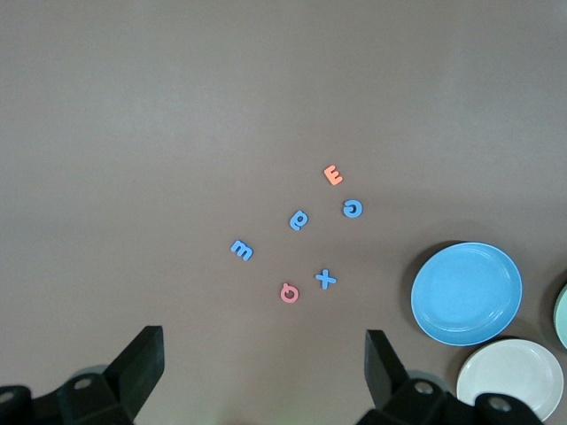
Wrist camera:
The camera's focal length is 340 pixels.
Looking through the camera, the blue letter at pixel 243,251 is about 62.9cm away.
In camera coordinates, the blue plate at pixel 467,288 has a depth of 63.0cm.
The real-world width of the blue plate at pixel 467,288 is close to 19.5cm.
